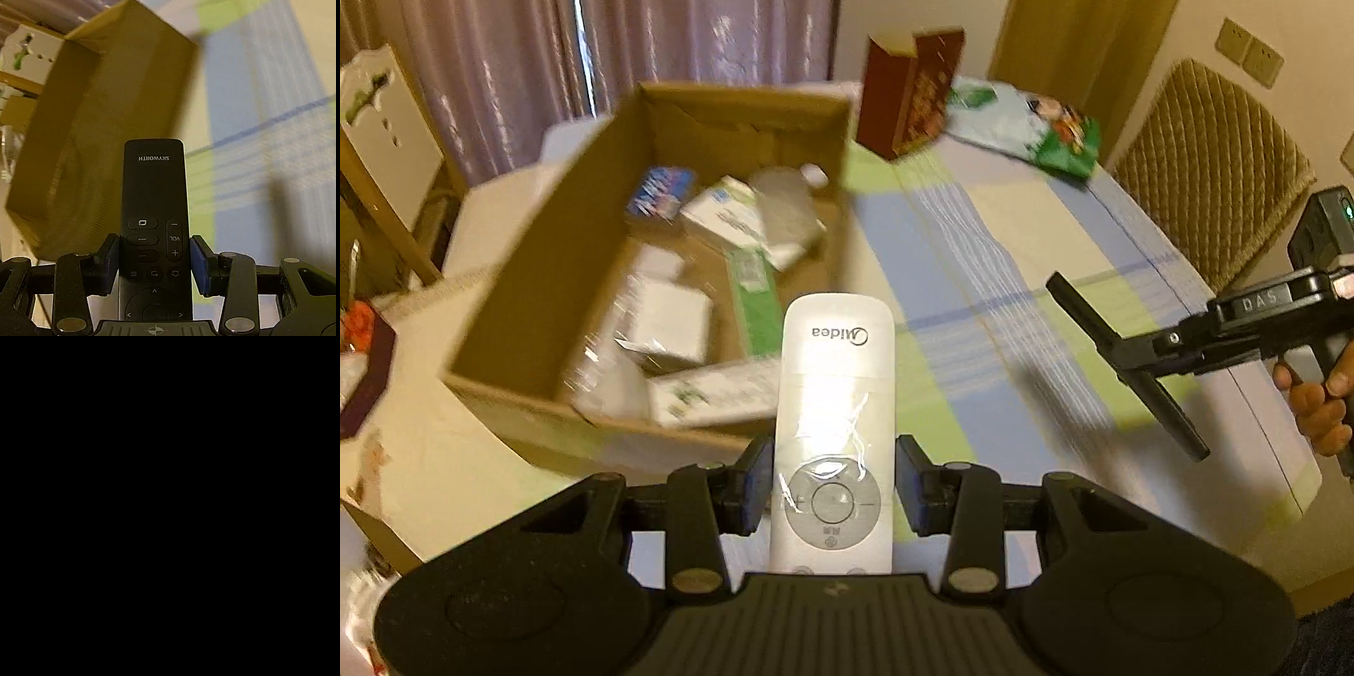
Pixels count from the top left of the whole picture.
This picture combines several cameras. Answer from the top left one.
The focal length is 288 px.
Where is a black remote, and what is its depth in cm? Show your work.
Pixel: (155, 215)
Edge pixels: (121, 230), (188, 230)
Span in pixels = 188 − 121 = 67 px
Real span ≈ 3.4 cm
Distance from the camera = focal length × real span ÷ span in pixels = 288 × 3.4 ÷ 67 = 14.6 cm
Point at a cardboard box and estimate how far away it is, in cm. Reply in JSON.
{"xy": [110, 123], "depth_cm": 32.2}
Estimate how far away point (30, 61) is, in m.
1.09
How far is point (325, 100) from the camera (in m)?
0.23
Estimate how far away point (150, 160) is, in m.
0.16
